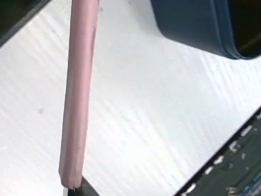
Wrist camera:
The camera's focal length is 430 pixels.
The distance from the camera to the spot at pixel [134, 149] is 31.6 cm.
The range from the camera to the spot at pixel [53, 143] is 27.0 cm.
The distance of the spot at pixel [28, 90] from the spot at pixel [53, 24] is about 4.1 cm.
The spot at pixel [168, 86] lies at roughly 31.4 cm from the camera.
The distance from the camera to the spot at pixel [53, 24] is 24.3 cm.
